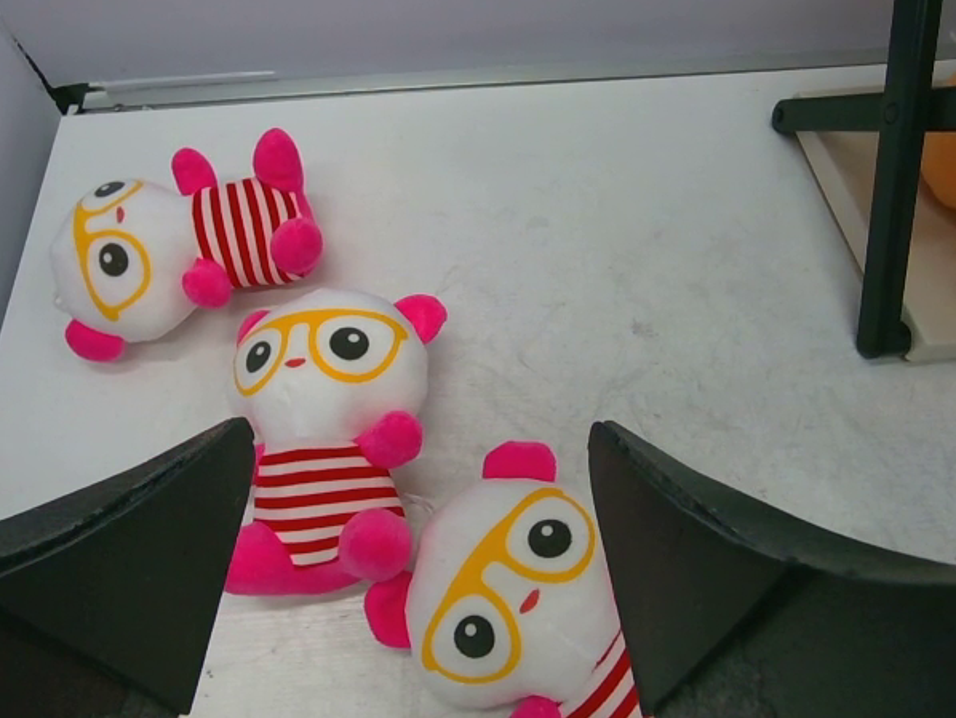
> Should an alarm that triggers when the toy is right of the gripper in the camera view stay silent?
yes
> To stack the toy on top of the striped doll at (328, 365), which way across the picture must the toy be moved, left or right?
right
